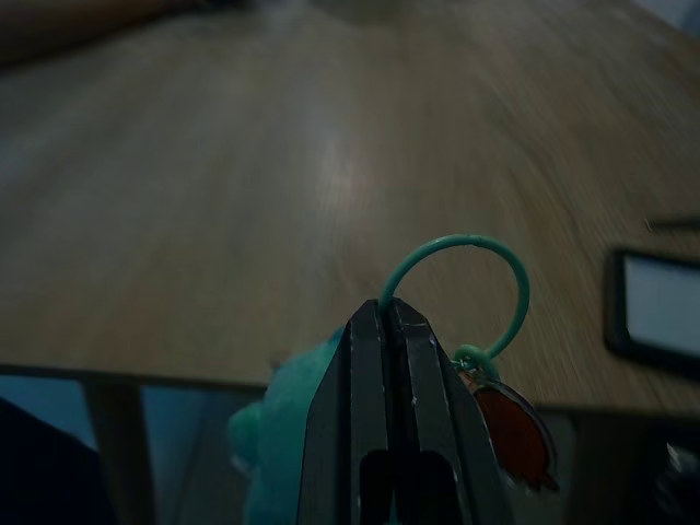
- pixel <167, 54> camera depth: 0.435 m
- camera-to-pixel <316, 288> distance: 0.193 m
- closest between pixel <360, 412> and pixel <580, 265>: Pixel <360, 412>
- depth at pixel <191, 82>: 0.376 m
